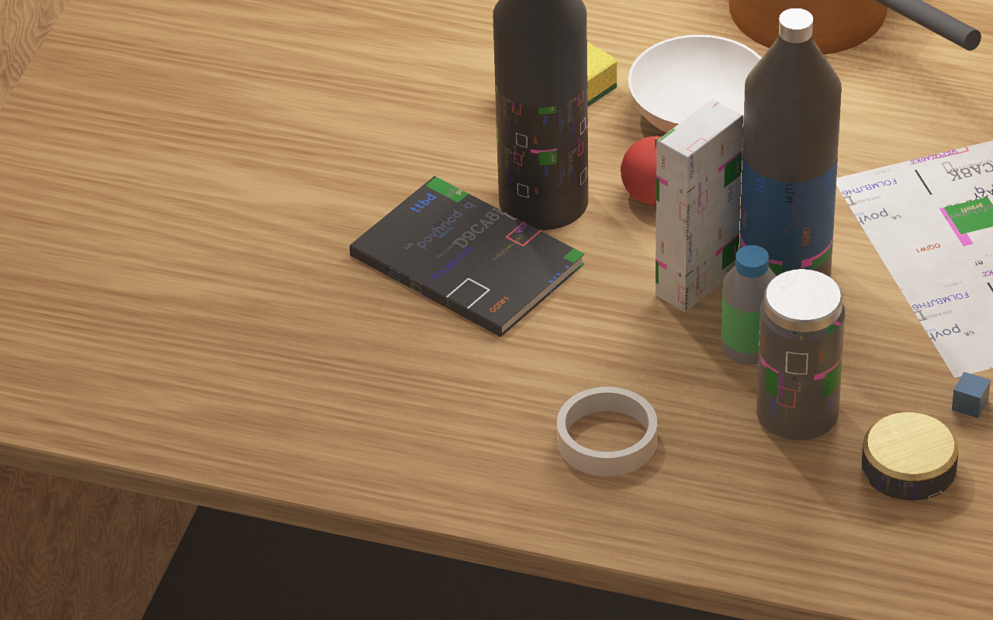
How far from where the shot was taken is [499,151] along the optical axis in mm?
3308

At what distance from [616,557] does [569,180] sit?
44.6 cm

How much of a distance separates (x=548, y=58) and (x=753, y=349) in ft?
1.084

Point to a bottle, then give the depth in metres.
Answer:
(744,304), 3.142 metres

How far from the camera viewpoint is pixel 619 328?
3.234 m

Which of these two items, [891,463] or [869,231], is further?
[869,231]

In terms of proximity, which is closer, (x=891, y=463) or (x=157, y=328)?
(x=891, y=463)

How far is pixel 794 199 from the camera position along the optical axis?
3159 millimetres

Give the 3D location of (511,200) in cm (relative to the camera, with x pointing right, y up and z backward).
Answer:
(1.5, 10.6, -332.8)

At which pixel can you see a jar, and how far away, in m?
(800, 355), 3.039 m

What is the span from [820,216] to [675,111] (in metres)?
0.317

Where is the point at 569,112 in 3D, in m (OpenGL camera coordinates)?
(0.069, 0.187, -3.247)

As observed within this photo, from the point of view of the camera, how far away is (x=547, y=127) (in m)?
3.248

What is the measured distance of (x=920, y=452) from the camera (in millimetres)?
3057

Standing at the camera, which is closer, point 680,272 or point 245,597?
point 680,272

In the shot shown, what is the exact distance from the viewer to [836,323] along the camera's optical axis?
3.037 meters

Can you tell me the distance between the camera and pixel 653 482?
3.087 m

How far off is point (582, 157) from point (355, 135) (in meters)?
0.268

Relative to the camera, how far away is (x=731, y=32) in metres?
3.553
